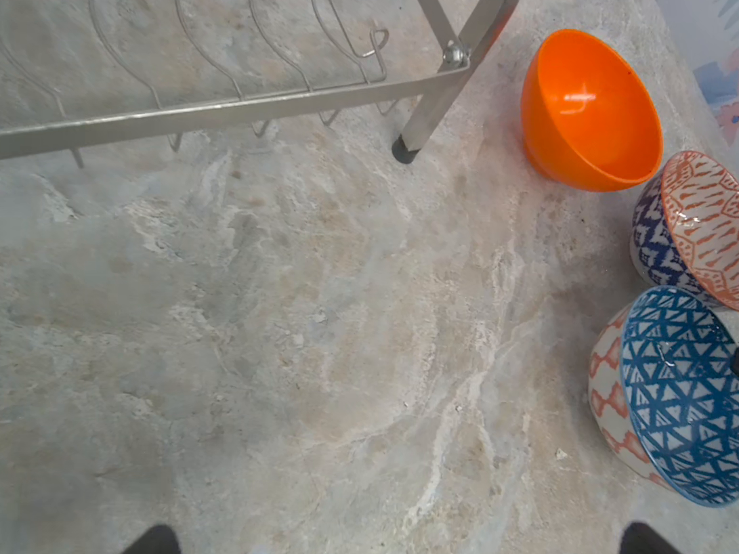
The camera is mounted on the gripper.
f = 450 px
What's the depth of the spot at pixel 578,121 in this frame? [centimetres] 33.5 cm
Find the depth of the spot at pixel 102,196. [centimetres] 22.1 cm
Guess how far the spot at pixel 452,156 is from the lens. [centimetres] 31.1 cm
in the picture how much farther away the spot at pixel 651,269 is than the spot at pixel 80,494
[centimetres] 12.8 cm
